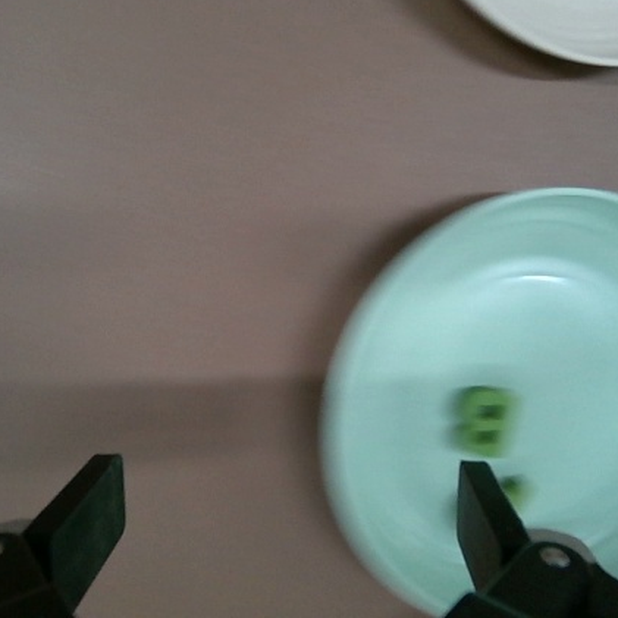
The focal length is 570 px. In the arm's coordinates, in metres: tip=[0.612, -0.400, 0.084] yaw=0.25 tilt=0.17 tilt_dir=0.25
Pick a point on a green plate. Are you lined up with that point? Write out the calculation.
Green plate: pixel (562, 338)
Going straight down, the gripper lands at: (271, 398)
Gap right in the picture ≈ 0.137 m
Gap up in the picture ≈ 0.020 m
Picture right, in the arm's axes = (cos(yaw), sin(yaw)) = (cos(0.25), sin(0.25)) = (0.969, 0.247)
Picture up, in the arm's axes = (-sin(yaw), cos(yaw)) = (-0.247, 0.969)
Move = gap right * picture right + gap up * picture up = 0.137 * (0.969, 0.247) + 0.020 * (-0.247, 0.969) = (0.128, 0.053) m
Goal = tip + move = (0.612, -0.400) + (0.128, 0.053) = (0.740, -0.347) m
Length of the move = sqrt(0.128^2 + 0.053^2) = 0.139 m
Lined up (within 0.02 m)? 0.139 >= 0.02, so no
